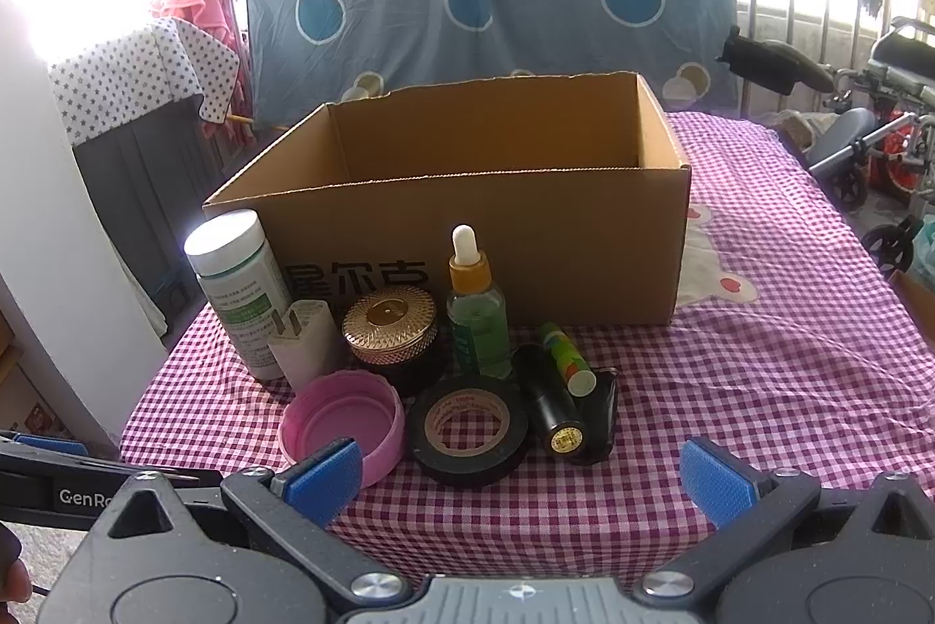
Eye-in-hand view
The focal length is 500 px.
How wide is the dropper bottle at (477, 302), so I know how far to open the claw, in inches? About 1.1 in, judging by the image.
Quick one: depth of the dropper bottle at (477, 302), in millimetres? 245 mm, roughly.
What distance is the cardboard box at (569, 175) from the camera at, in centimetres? It's about 23.9 cm away.
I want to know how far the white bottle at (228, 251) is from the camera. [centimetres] That's 23.3 cm.
